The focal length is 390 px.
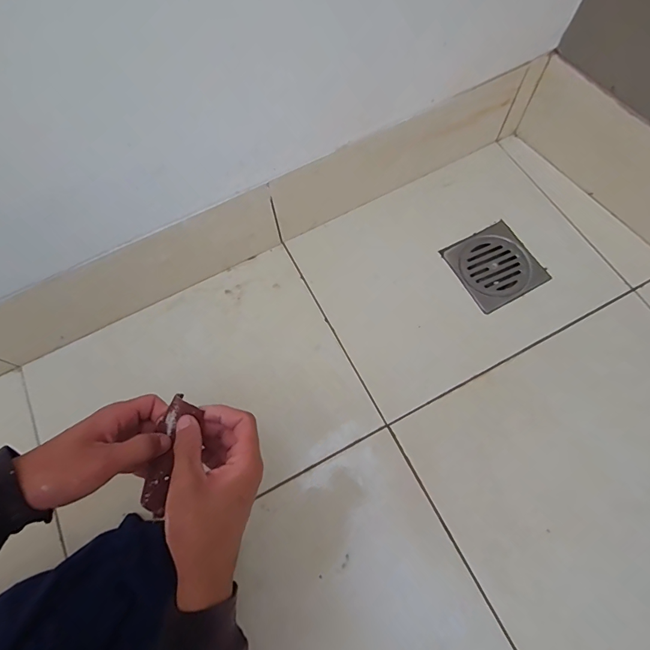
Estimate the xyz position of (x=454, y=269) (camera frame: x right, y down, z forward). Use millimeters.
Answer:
(191, -82, 579)

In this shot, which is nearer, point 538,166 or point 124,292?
point 124,292

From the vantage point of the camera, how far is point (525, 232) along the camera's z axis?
0.594m

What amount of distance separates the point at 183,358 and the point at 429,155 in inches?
18.65

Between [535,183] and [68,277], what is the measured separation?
2.234ft

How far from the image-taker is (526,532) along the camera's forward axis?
1.501 feet

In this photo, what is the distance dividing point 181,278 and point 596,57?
2.425ft

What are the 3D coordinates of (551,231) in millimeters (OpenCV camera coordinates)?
(345, -142, 595)

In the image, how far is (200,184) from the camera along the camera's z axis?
436 mm

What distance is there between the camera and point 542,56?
1.773ft

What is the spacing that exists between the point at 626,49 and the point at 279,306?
2.187 ft

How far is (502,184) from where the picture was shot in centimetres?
62.6

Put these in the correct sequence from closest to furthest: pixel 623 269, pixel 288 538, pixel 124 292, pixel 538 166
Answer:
pixel 288 538 → pixel 124 292 → pixel 623 269 → pixel 538 166

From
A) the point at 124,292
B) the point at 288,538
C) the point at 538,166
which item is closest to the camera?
the point at 288,538

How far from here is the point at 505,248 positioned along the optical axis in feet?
1.924

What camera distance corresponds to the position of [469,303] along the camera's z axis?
1.831ft

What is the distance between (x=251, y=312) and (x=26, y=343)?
289mm

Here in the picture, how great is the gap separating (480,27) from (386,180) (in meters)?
0.213

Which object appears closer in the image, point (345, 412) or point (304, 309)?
point (345, 412)

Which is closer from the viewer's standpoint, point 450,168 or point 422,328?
point 422,328

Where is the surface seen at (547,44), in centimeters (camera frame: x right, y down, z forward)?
(29.8, -37.6, 52.5)

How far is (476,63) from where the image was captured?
48.6 cm

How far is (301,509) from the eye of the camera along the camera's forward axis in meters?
0.464
